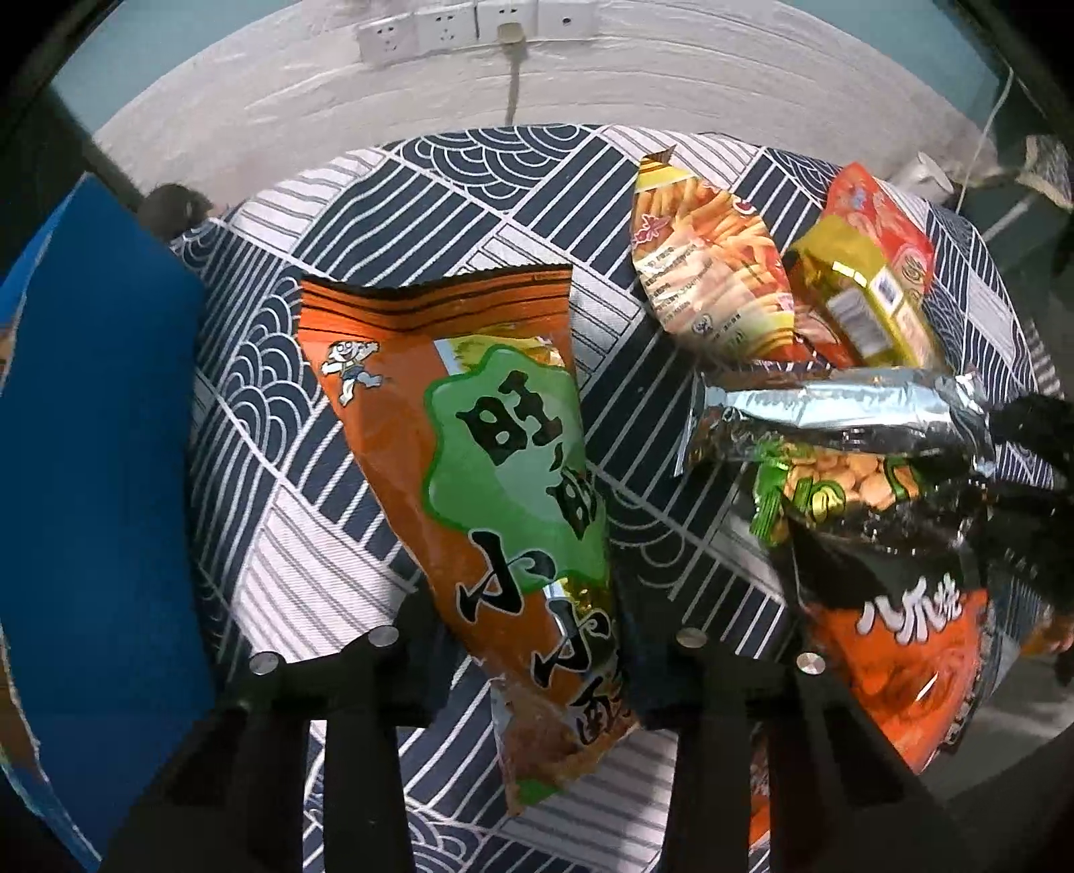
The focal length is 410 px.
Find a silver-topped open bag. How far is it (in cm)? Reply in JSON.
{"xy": [840, 403], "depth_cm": 10.9}
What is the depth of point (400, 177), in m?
0.156
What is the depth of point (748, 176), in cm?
17.0
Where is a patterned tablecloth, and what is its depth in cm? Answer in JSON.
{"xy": [323, 538], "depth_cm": 12.7}
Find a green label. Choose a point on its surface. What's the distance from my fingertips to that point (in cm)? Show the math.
Where the fingertips would meet: pixel (533, 559), depth ≈ 13.1 cm
Green label: pixel (484, 437), depth ≈ 8.4 cm
Ahead = object depth − fingertip depth = 8.4 − 13.1 = -4.7 cm
Right of the fingertips ≈ -1.0 cm
Down from the fingertips ≈ -3.8 cm
Distance = √(ahead² + right² + down²) = √((-4.7)² + (-1.0)² + (-3.8)²) = 6.1 cm
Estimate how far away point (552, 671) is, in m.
0.080
